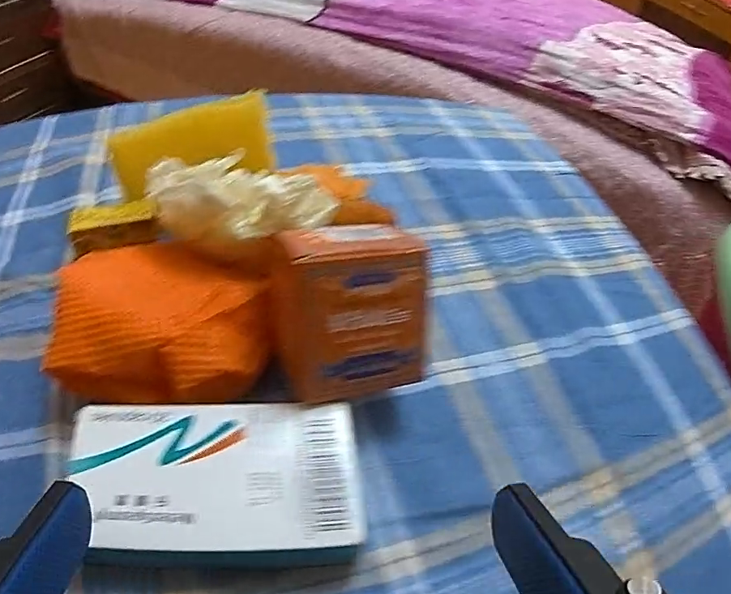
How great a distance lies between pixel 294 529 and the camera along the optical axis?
12.6cm

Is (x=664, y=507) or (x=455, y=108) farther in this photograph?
(x=455, y=108)

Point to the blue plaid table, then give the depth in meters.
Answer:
(506, 329), 0.221 meters

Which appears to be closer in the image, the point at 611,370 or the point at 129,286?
the point at 129,286

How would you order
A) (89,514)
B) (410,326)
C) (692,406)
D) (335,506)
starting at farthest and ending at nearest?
(692,406) → (410,326) → (335,506) → (89,514)

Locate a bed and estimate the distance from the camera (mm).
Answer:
[425,5], 845 mm

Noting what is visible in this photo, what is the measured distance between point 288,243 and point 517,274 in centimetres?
14.4

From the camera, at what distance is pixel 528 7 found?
3.729ft

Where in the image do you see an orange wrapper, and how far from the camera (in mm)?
[157, 325], 152 mm

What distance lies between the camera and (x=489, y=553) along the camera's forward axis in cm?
14.7

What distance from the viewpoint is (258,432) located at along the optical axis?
14.6 cm

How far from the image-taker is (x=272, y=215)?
0.18 meters

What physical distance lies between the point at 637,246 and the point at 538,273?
0.10m

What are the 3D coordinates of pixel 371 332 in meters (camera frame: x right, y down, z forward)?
(0.002, 0.011, 0.153)

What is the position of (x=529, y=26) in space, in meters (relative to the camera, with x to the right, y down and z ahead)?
(0.377, -0.598, 0.944)

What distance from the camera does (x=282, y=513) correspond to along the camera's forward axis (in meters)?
0.13

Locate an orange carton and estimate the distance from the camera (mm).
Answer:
(356, 313), 150 mm

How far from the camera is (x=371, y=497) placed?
6.14 inches

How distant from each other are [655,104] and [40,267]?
2.562 ft

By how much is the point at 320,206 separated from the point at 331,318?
6.7cm

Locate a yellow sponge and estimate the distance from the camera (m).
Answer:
(190, 143), 0.219 m

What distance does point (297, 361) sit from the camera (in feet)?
0.49

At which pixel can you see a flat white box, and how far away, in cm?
[222, 487], 13.1 cm
